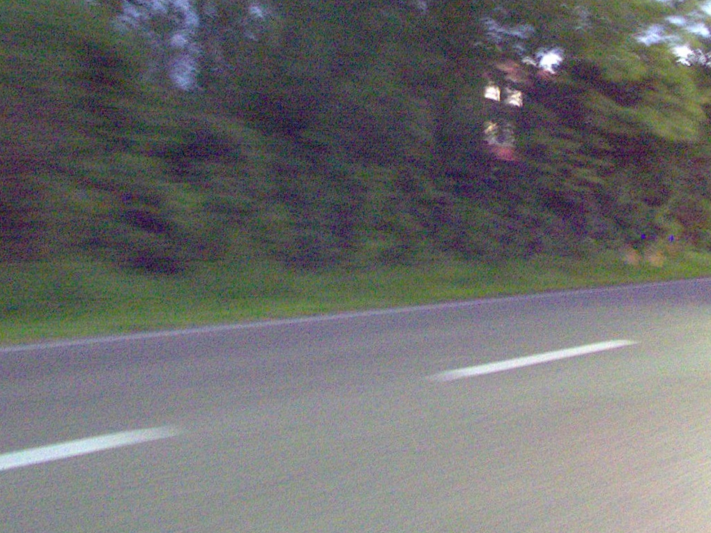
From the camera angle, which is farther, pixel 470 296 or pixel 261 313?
pixel 470 296

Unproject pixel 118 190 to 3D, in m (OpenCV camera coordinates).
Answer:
(-4.14, -1.30, 12.30)

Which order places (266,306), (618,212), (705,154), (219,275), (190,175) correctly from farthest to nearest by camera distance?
(705,154), (618,212), (190,175), (219,275), (266,306)

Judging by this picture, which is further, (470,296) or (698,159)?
(698,159)

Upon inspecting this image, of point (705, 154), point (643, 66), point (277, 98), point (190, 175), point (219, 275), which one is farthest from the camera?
point (705, 154)

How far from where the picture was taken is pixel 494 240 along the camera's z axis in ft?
63.0

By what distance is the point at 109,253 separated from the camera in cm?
1217

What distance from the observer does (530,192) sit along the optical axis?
21.1m

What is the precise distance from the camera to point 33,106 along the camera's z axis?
1183 centimetres

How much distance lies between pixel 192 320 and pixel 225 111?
24.0 ft

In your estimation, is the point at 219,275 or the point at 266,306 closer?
the point at 266,306

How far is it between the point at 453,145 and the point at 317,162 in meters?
5.40

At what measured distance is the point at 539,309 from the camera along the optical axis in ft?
36.3

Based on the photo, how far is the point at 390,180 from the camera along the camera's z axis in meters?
18.1

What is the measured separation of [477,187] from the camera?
2024 centimetres

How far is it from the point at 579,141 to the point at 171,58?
643 inches

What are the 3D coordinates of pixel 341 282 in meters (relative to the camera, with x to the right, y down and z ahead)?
(-0.27, 0.29, 13.68)

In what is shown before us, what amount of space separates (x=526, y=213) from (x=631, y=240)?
578cm

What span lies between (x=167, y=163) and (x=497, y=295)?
22.8 feet

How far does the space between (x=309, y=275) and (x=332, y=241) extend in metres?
1.90

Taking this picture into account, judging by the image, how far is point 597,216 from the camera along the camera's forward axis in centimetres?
2244

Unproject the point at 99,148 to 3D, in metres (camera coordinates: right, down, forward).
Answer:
(-4.78, -2.13, 13.07)

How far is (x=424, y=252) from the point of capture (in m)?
17.2
